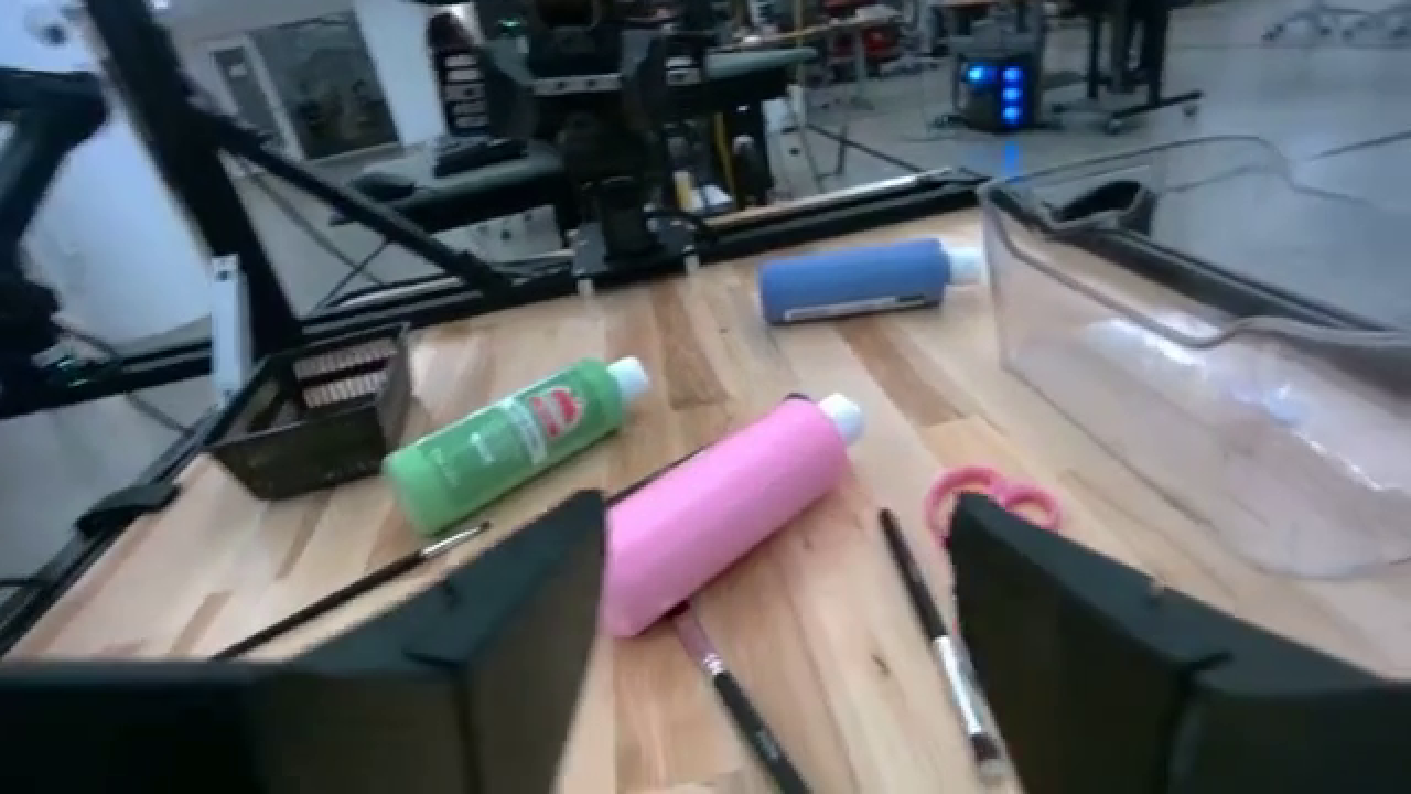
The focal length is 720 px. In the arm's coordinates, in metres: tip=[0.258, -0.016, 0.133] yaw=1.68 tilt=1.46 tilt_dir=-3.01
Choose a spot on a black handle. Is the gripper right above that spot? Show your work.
Black handle: at (761, 739)
Spot straight below the gripper: below the picture
Gap right in the picture ≈ -0.018 m
Gap up in the picture ≈ 0.076 m
Picture right, in the arm's axes = (cos(yaw), sin(yaw)) = (cos(1.68), sin(1.68)) = (-0.109, 0.994)
Picture up, in the arm's axes = (-sin(yaw), cos(yaw)) = (-0.994, -0.109)
Move = gap right × picture right + gap up × picture up = -0.018 × (-0.109, 0.994) + 0.076 × (-0.994, -0.109) = (-0.074, -0.026) m
New position = tip + move = (0.258, -0.016) + (-0.074, -0.026) = (0.184, -0.042) m
Length of the move = √((-0.074)² + (-0.026)²) = 0.078 m
Lined up (within 0.02 m)? 0.078 ≥ 0.02, so no
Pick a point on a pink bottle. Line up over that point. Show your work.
Pink bottle: at (688, 526)
Spot straight below the gripper: below the picture
Gap right in the picture ≈ -0.038 m
Gap up in the picture ≈ 0.155 m
Picture right, in the arm's axes = (cos(yaw), sin(yaw)) = (cos(1.68), sin(1.68)) = (-0.109, 0.994)
Picture up, in the arm's axes = (-sin(yaw), cos(yaw)) = (-0.994, -0.109)
Move = gap right × picture right + gap up × picture up = -0.038 × (-0.109, 0.994) + 0.155 × (-0.994, -0.109) = (-0.150, -0.055) m
New position = tip + move = (0.258, -0.016) + (-0.150, -0.055) = (0.108, -0.071) m
Length of the move = √((-0.150)² + (-0.055)²) = 0.160 m
Lined up to begin with (within 0.02 m)? 0.160 ≥ 0.02, so no
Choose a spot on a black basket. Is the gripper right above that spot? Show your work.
Black basket: at (305, 433)
Spot straight below the gripper: below the picture
Gap right in the picture ≈ -0.276 m
Gap up in the picture ≈ 0.286 m
Picture right, in the arm's axes = (cos(yaw), sin(yaw)) = (cos(1.68), sin(1.68)) = (-0.109, 0.994)
Picture up, in the arm's axes = (-sin(yaw), cos(yaw)) = (-0.994, -0.109)
Move = gap right × picture right + gap up × picture up = -0.276 × (-0.109, 0.994) + 0.286 × (-0.994, -0.109) = (-0.254, -0.306) m
New position = tip + move = (0.258, -0.016) + (-0.254, -0.306) = (0.004, -0.322) m
Length of the move = √((-0.254)² + (-0.306)²) = 0.398 m
Lined up (within 0.02 m)? 0.398 ≥ 0.02, so no
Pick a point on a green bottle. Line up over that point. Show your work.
Green bottle: at (468, 464)
Spot straight below the gripper: below the picture
Gap right in the picture ≈ -0.161 m
Gap up in the picture ≈ 0.237 m
Picture right, in the arm's axes = (cos(yaw), sin(yaw)) = (cos(1.68), sin(1.68)) = (-0.109, 0.994)
Picture up, in the arm's axes = (-sin(yaw), cos(yaw)) = (-0.994, -0.109)
Move = gap right × picture right + gap up × picture up = -0.161 × (-0.109, 0.994) + 0.237 × (-0.994, -0.109) = (-0.218, -0.186) m
New position = tip + move = (0.258, -0.016) + (-0.218, -0.186) = (0.040, -0.202) m
Length of the move = √((-0.218)² + (-0.186)²) = 0.287 m
Lined up to begin with (within 0.02 m)? 0.287 ≥ 0.02, so no
